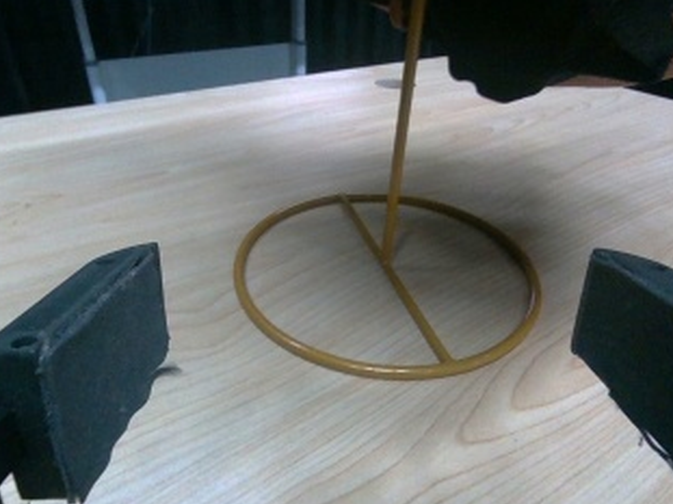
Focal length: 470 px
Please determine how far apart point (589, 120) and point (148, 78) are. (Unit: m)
about 1.545 m
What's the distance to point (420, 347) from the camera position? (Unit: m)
about 0.207 m
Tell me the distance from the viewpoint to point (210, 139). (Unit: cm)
about 40.7 cm
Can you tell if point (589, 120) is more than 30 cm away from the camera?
yes
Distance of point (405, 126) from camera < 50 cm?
yes
